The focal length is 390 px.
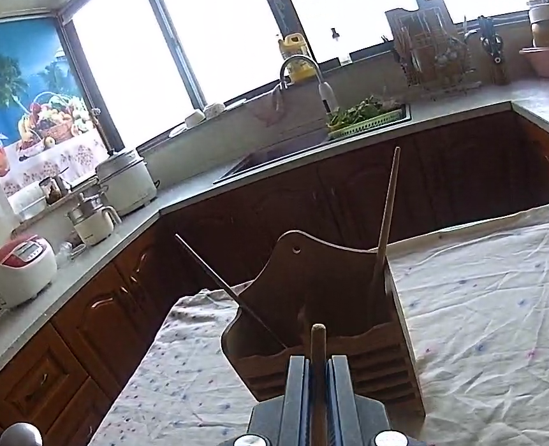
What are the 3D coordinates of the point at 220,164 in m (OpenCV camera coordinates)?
(-0.287, -0.316, 2.075)

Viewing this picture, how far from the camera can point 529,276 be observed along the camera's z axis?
0.41m

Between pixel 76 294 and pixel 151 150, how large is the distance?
4.104ft

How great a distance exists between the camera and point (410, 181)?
4.194 ft

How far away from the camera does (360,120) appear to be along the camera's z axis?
1416 mm

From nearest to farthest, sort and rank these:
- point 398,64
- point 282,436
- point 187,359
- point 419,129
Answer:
point 282,436 < point 187,359 < point 419,129 < point 398,64

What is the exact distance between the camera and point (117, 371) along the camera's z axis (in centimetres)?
122.6

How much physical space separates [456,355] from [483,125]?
101.3cm

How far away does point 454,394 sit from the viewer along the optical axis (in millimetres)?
313

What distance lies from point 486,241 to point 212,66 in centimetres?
195.6

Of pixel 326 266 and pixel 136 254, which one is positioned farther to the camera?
pixel 136 254

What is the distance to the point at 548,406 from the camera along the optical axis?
0.809 feet

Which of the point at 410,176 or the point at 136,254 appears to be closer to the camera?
the point at 410,176

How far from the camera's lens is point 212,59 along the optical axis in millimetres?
2088

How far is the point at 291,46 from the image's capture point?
1.76 m

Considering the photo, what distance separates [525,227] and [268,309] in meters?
0.41

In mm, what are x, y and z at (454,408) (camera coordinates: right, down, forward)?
(162, 166, 299)
